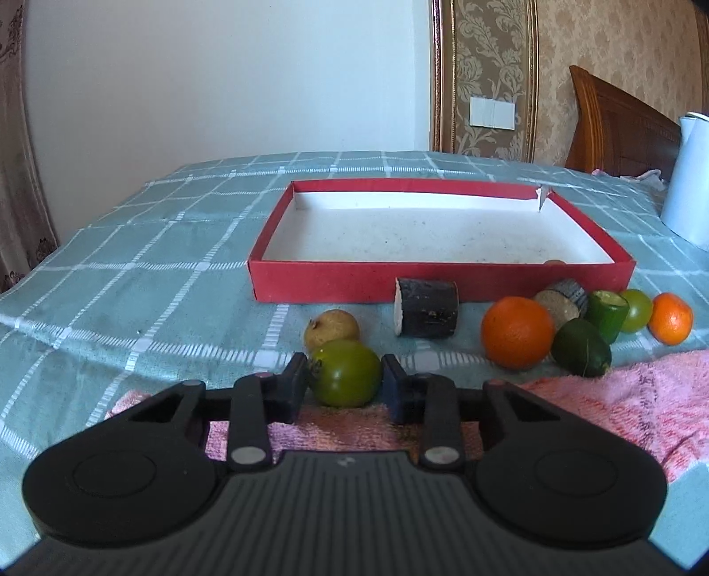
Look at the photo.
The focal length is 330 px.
What's the camera's distance to the spot at (332, 144)? A rough figure will do.
about 880 mm

closer one? the spot at (94, 305) / the spot at (522, 157)
the spot at (94, 305)

Measure the straight-line distance from the spot at (413, 11) to the spot at (522, 157). A rough figure will do.
about 586 mm

